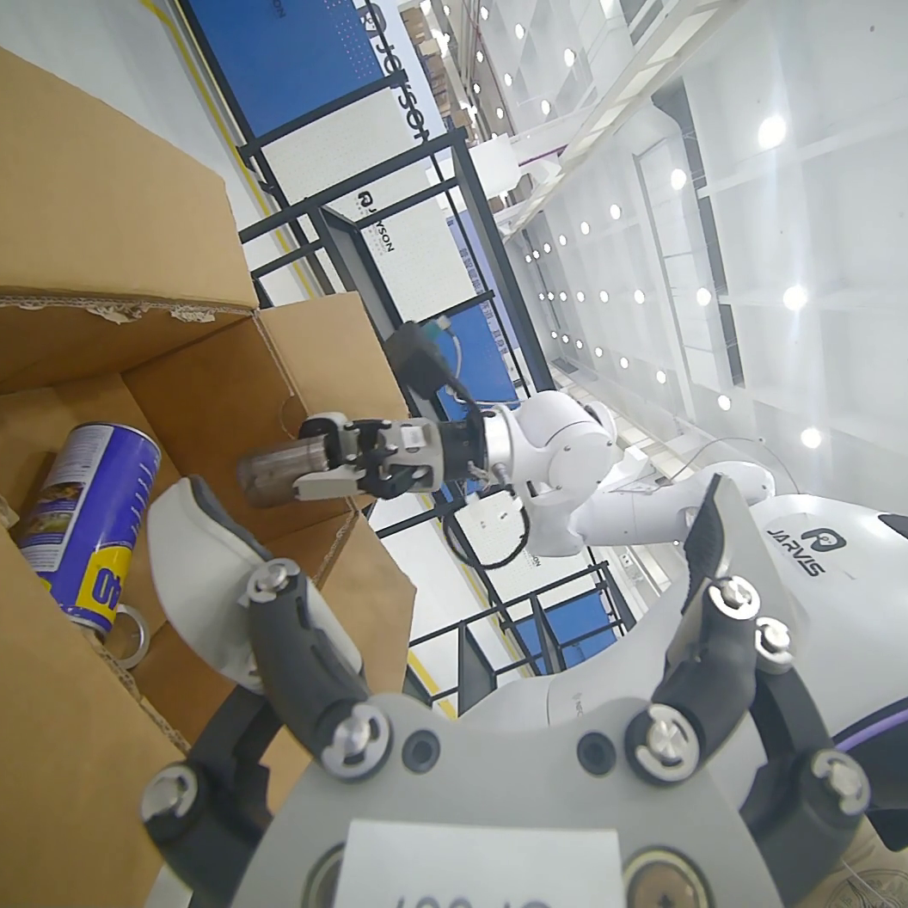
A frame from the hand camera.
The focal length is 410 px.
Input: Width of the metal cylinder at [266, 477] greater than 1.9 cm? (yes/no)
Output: Yes
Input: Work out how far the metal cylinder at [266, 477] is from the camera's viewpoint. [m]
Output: 0.323
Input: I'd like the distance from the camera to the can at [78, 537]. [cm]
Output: 24.4
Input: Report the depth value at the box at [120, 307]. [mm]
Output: 233
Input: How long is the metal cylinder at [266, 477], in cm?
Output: 6.9
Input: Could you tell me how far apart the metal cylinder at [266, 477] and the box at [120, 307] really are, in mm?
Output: 145
